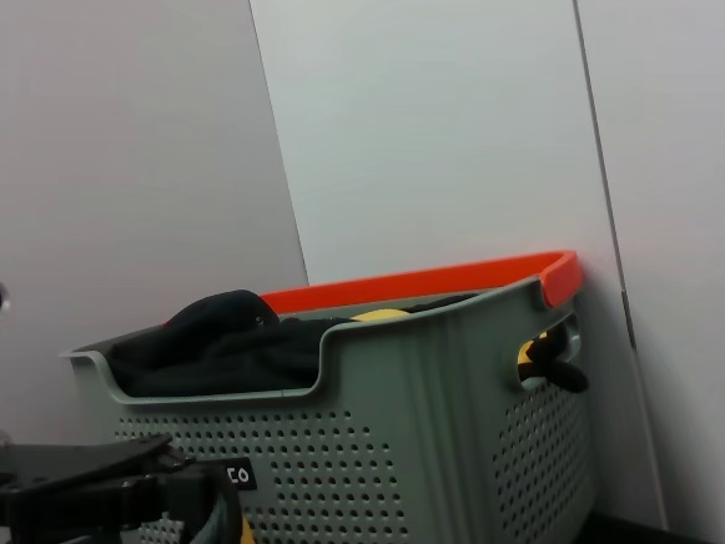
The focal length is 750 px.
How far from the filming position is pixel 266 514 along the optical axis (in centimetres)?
48.3

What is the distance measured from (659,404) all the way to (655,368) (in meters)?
0.028

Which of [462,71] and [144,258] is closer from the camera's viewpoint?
[462,71]

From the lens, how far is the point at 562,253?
59.0 cm

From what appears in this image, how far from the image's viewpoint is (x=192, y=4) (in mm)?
779

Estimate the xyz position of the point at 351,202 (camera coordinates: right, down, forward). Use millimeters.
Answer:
(-12, -72, 780)

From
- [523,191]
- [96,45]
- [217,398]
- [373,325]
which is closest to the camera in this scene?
[373,325]

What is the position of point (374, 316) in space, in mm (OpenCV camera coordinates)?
(9, 31, 521)

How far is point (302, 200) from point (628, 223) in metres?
0.384

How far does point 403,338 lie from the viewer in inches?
16.06

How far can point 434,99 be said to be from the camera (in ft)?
2.206

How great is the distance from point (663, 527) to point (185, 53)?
2.029ft

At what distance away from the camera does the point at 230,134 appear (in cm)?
80.2

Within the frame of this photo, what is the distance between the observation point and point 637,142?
0.542 meters

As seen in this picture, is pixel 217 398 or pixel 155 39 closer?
pixel 217 398

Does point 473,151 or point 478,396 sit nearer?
point 478,396

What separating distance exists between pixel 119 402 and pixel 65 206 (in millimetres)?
252

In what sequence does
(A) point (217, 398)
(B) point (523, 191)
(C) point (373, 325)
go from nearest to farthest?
(C) point (373, 325)
(A) point (217, 398)
(B) point (523, 191)

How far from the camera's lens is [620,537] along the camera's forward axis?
51.3cm

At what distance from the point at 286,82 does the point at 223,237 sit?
0.582 feet

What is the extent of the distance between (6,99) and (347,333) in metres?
0.441

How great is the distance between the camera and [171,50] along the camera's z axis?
2.511 ft

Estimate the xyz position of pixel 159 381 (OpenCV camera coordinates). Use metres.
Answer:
(-0.137, 0.074, 0.518)
